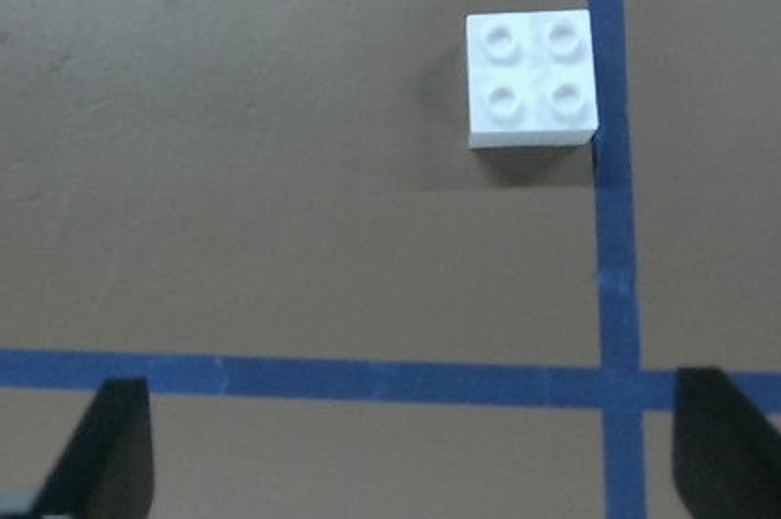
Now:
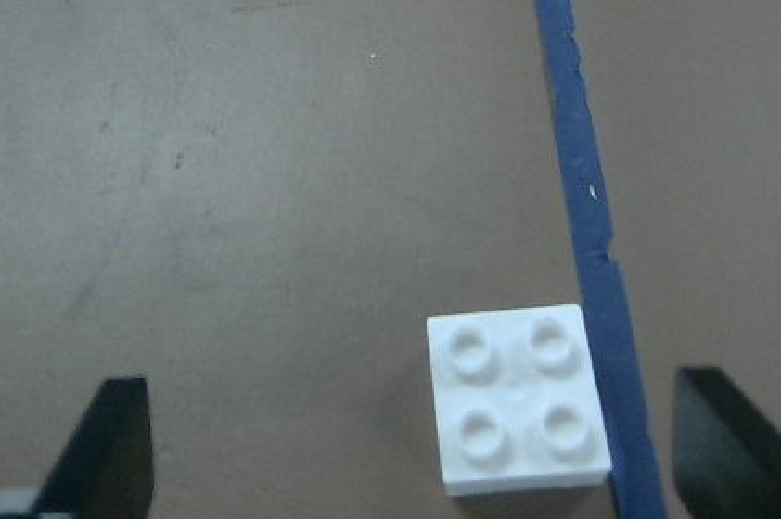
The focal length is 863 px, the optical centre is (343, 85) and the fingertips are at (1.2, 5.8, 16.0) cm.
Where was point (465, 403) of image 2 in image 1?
[493, 78]
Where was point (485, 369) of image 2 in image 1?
[510, 55]
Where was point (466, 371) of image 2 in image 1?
[496, 56]
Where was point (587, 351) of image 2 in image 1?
[590, 45]
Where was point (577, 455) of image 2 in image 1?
[574, 118]
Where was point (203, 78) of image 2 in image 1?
out of view
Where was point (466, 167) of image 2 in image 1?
out of view
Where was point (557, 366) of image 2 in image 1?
[566, 55]
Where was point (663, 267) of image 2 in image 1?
out of view
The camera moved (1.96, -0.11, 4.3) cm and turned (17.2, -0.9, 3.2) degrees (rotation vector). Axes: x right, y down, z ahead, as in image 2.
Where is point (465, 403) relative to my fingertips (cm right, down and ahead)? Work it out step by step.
Same point in image 1: (493, 78)
Lens distortion: small
Corrected for the turn = (493, 78) rotated by (-17.2, 0.9, -3.2) degrees = (521, 335)
Parallax in y = 335 - 403 = -68 px
Pixels from centre = 335 - 85 = 250 px
Depth = (focal length * move down - pixels from centre * move ahead) / parallax = (863 * (-0.11) - 250 * 4.3) / (-68) = (-94.93 - 1075) / (-68) = -1169.93 / (-68) = 17.2 cm
Right of the camera = (x - centre x) * depth / focal length = (465 - 343) * 17.2 / 863 = 2.4 cm
Down from the camera = (y - centre y) * depth / focal length = (403 - 85) * 17.2 / 863 = 6.3 cm
From the fingertips = (right, down, depth) - fingertips = (2.4, 6.3, 17.2) - (1.2, 5.8, 16.0) = (1.2, 0.5, 1.2) cm
Would closing now pinch that exact spot? maybe
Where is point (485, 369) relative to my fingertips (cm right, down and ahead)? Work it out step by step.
Same point in image 1: (510, 55)
Lens distortion: small
Corrected for the turn = (510, 55) rotated by (-17.2, 0.9, -3.2) degrees = (536, 310)
Parallax in y = 310 - 369 = -59 px
Pixels from centre = 310 - 85 = 225 px
Depth = (focal length * move down - pixels from centre * move ahead) / parallax = (863 * (-0.11) - 225 * 4.3) / (-59) = (-94.93 - 967.5) / (-59) = -1062.43 / (-59) = 18.0 cm
Right of the camera = (x - centre x) * depth / focal length = (485 - 343) * 18.0 / 863 = 3.0 cm
Down from the camera = (y - centre y) * depth / focal length = (369 - 85) * 18.0 / 863 = 5.9 cm
From the fingertips = (right, down, depth) - fingertips = (3.0, 5.9, 18.0) - (1.2, 5.8, 16.0) = (1.8, 0.1, 2.0) cm
Would closing now pinch that exact spot? no
